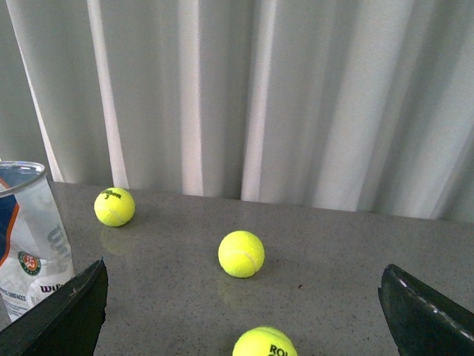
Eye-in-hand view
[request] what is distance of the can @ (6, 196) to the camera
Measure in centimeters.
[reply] About 24.4 centimeters
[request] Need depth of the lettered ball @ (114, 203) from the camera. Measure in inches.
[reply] About 21.8 inches
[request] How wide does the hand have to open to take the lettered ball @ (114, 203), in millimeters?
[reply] About 68 millimeters
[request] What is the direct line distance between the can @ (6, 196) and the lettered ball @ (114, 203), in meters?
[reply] About 0.311 meters
